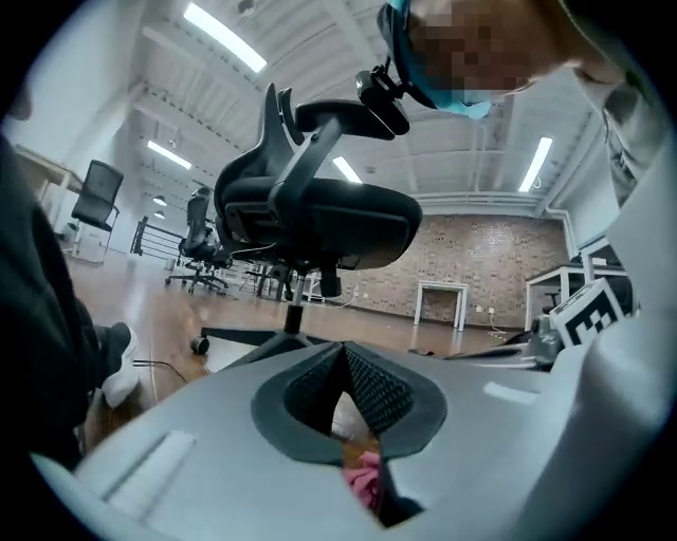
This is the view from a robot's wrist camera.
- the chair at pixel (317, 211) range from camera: 29.8 centimetres
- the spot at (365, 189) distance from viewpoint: 28.0 centimetres
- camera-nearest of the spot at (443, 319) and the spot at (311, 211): the spot at (311, 211)
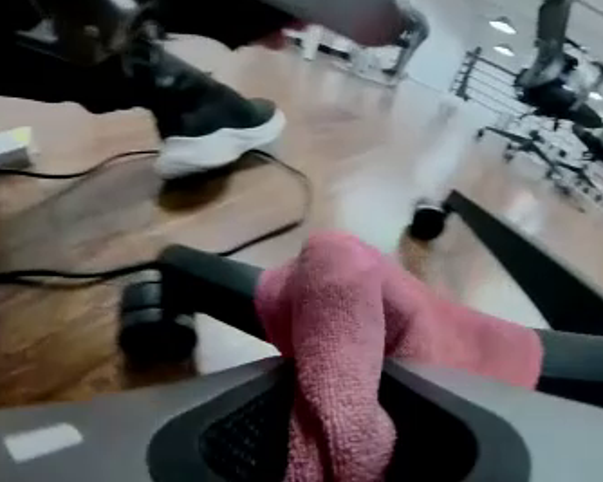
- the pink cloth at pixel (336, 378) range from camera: 9.0 centimetres
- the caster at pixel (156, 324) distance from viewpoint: 17.2 centimetres
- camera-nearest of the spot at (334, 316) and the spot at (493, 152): the spot at (334, 316)
